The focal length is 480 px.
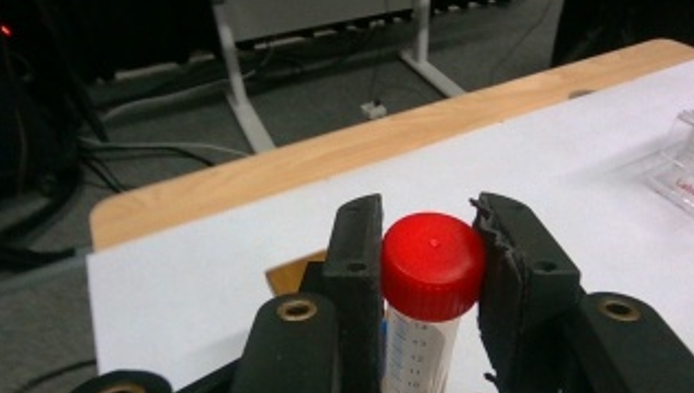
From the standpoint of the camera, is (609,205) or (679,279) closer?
(679,279)

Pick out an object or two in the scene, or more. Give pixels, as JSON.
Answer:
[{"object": "clear graduated tube", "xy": [413, 372]}]

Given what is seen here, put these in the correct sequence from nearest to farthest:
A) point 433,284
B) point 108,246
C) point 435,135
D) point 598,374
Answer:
1. point 598,374
2. point 433,284
3. point 108,246
4. point 435,135

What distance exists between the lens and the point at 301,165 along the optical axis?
48.9 cm

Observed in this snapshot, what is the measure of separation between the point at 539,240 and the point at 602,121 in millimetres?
478

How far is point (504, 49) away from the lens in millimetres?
2116

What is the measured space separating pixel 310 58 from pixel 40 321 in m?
1.451

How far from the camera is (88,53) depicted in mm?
1943

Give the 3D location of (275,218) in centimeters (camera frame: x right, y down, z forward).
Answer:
(-5.8, 1.9, 40.0)

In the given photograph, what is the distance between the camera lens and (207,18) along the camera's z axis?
2061 mm

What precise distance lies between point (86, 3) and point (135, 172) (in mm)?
739

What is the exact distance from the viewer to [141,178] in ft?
5.064

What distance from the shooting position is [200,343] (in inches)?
12.16

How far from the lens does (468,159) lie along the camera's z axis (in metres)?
0.448

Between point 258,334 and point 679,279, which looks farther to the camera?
point 679,279

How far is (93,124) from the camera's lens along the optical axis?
57.49 inches

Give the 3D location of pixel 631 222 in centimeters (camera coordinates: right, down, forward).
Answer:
(23.1, 2.1, 36.8)

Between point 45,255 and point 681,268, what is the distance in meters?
1.359
